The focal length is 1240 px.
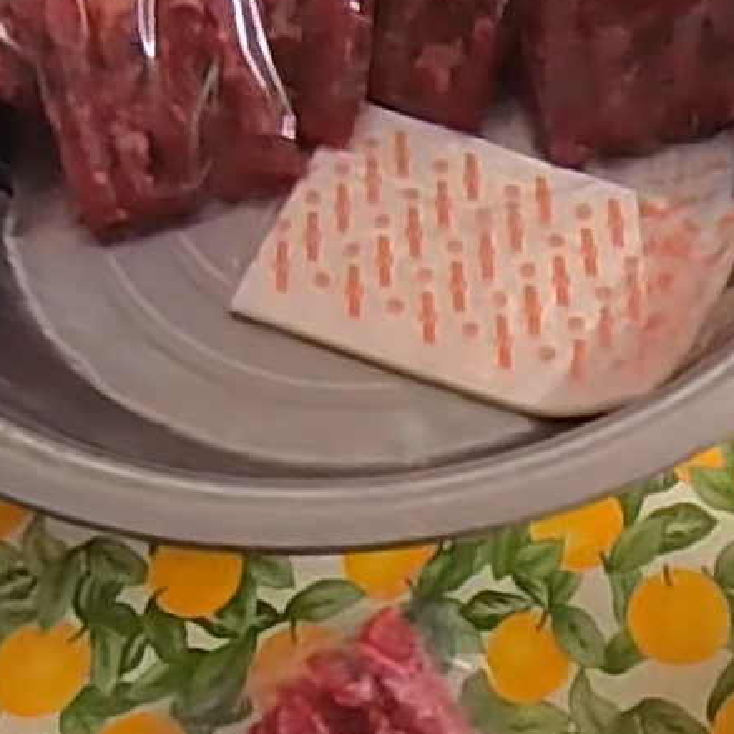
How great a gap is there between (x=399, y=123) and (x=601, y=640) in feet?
1.056

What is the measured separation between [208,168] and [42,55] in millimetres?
108

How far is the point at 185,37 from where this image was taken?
68.7 centimetres

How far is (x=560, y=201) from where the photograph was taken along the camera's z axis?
69.2cm

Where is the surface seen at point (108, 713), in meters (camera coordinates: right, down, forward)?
(-0.121, 0.164, 0.598)

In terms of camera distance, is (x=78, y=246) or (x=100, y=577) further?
(x=78, y=246)

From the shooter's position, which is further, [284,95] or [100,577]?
[284,95]

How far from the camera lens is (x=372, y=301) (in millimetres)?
672

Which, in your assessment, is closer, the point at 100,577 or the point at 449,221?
the point at 100,577

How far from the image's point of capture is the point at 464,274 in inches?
26.57

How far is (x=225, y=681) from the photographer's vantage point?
59.7 centimetres

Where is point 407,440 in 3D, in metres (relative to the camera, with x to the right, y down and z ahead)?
(0.022, 0.038, 0.637)

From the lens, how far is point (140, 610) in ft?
2.031

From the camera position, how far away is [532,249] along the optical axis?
2.228 feet

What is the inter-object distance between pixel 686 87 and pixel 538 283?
0.149m

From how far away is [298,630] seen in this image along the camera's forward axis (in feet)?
1.991

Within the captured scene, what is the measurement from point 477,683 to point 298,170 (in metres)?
0.307

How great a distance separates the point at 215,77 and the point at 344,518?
312 mm

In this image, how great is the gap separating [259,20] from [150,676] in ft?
1.197

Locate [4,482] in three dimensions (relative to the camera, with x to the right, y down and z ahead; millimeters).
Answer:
(-139, 45, 492)

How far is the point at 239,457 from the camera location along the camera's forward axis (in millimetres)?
642
